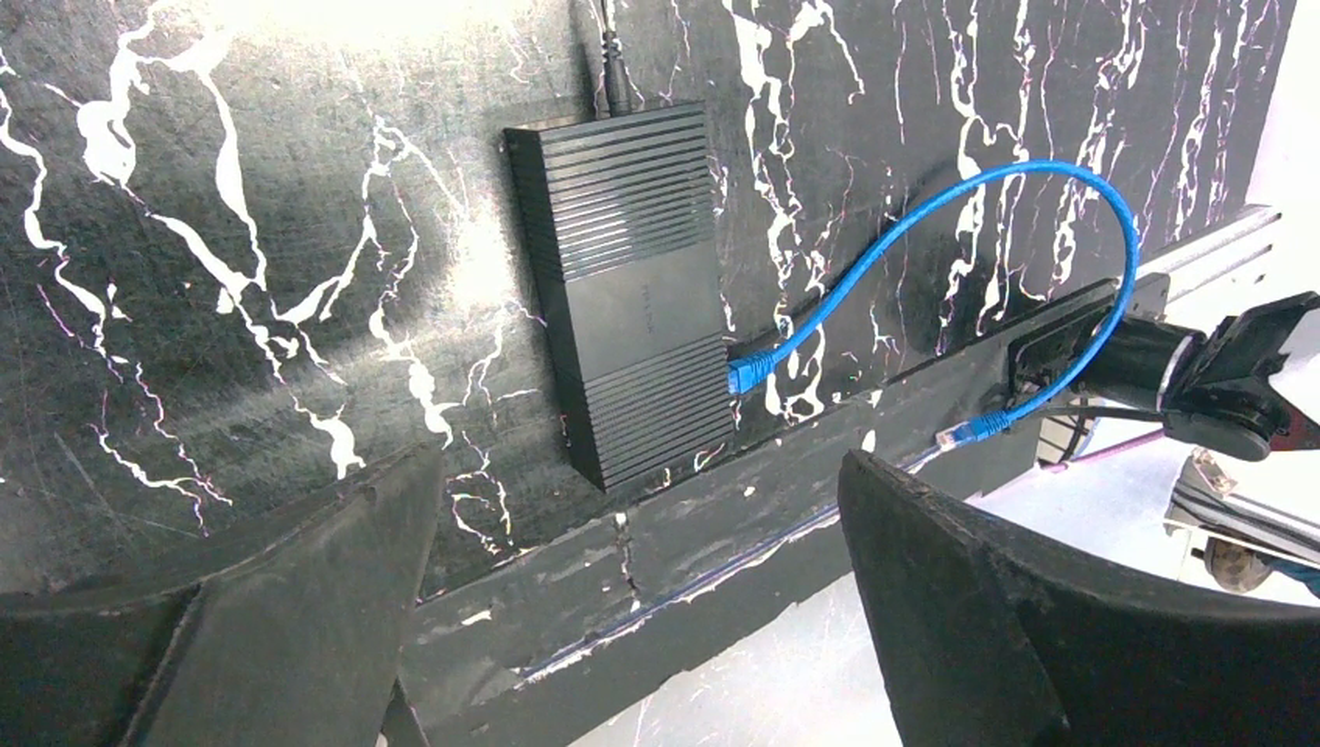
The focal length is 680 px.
(1) What would a ruler say the ribbed black box is, lengthwise?
A) 265 mm B) 137 mm
Solution: B
(2) Camera distance of the ribbed black box?
A) 388 mm B) 134 mm C) 228 mm
Solution: C
(3) how wide the ribbed black box is?
A) 110 mm B) 68 mm
Solution: B
